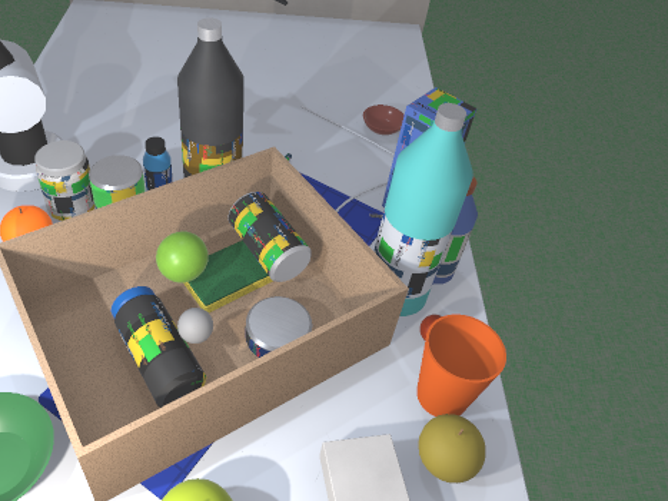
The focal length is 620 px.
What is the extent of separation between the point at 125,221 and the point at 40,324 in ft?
0.562

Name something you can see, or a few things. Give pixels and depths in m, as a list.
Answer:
- can [275, 324]: 0.786 m
- sponge [228, 276]: 0.840 m

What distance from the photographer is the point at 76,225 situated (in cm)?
75.5

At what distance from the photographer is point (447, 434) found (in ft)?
2.273

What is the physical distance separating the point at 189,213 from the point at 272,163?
14.2 cm

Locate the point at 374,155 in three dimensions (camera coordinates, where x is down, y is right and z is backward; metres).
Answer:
(-0.169, 0.069, -1.100)

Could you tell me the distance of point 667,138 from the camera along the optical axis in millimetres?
2556

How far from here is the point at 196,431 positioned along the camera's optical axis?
668 millimetres

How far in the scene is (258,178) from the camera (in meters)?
0.906

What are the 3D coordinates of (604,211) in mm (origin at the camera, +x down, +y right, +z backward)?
(-139, 916, -2215)

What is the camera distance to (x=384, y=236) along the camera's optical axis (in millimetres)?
793

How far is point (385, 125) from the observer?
1.157 m

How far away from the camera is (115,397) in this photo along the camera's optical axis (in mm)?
728
